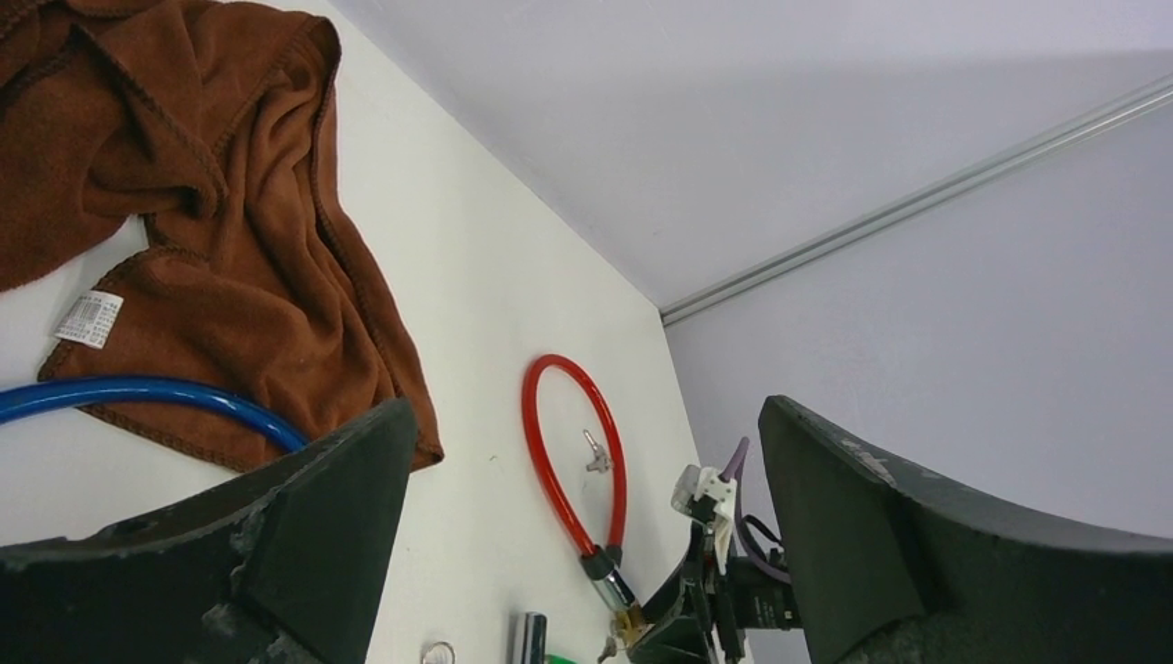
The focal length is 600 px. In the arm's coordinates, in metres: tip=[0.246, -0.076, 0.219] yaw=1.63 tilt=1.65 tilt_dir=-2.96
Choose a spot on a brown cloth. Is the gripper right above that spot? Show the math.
Brown cloth: pixel (169, 118)
Spot straight below the gripper: (129, 613)
Error right in the image: about -0.112 m, after correcting for the viewing angle (in raw pixels, the point is right of the landing spot)
Error up in the image: about 0.174 m
Image right, in the arm's axes = (cos(yaw), sin(yaw)) = (cos(1.63), sin(1.63)) = (-0.059, 0.998)
Image up, in the arm's axes = (-sin(yaw), cos(yaw)) = (-0.998, -0.059)
Move = error right * image right + error up * image up = -0.112 * (-0.059, 0.998) + 0.174 * (-0.998, -0.059) = (-0.167, -0.122) m
Goal = tip + move = (0.246, -0.076) + (-0.167, -0.122) = (0.079, -0.198) m
Distance to move = sqrt((-0.167)^2 + (-0.122)^2) = 0.207 m
Lined up (within 0.02 m)? 0.207 >= 0.02, so no
